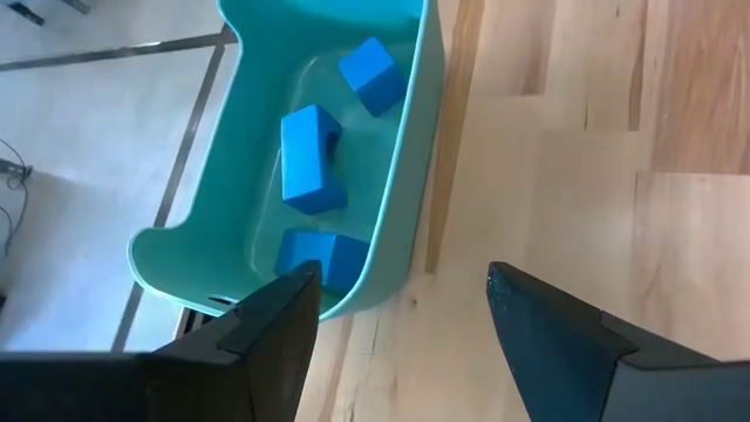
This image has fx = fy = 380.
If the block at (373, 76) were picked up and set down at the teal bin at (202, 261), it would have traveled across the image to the left.
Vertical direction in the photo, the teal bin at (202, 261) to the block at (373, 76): up.
